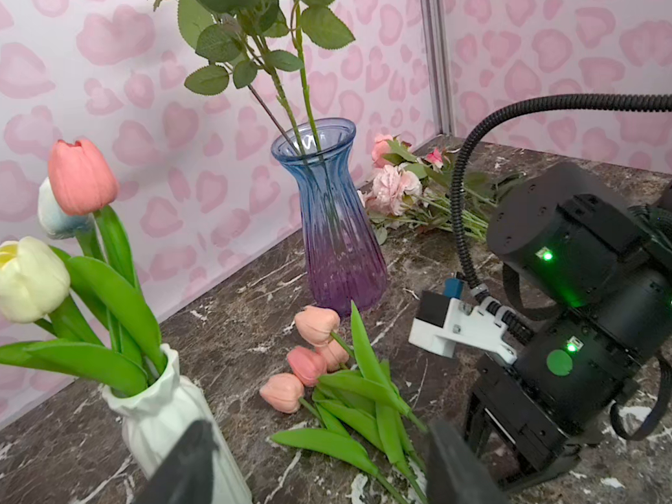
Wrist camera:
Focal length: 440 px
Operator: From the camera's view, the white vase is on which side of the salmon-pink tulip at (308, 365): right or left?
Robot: left
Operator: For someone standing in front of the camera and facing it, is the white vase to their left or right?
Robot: right
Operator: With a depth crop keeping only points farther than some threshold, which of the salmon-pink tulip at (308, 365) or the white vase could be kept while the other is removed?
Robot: the salmon-pink tulip
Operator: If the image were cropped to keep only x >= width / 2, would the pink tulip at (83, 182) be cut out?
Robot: yes
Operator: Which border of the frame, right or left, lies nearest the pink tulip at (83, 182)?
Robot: left
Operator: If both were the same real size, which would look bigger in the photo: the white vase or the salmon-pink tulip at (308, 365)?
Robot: the white vase
